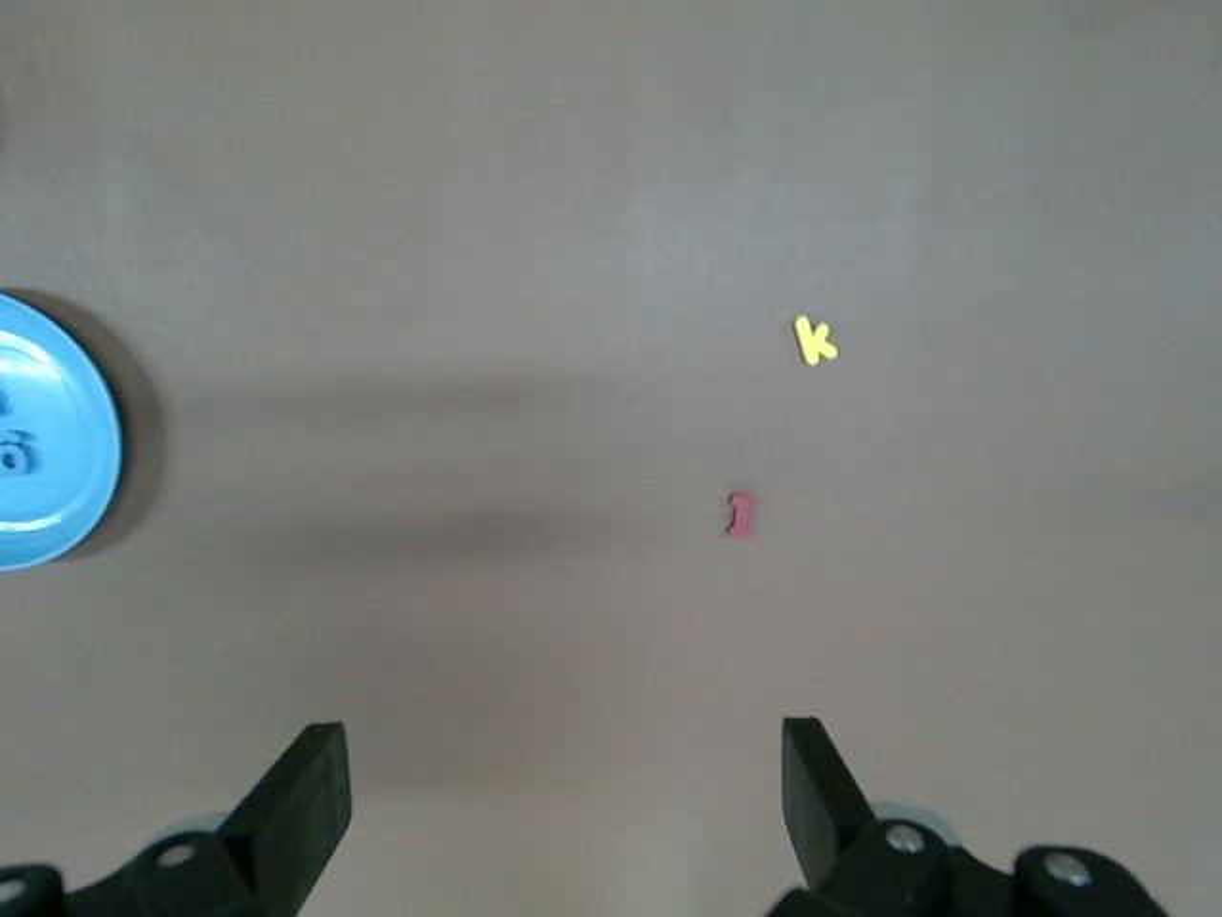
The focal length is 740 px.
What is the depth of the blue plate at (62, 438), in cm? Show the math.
True size ≈ 16.0 cm
Opposite edges: (61, 329), (61, 554)
Size in the image = 554 − 329 = 225 px
Depth = focal length × true size / size in the image = 740 × 16.0 / 225 = 52.6 cm
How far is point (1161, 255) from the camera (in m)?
0.51
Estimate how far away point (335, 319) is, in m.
0.51
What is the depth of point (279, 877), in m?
0.12
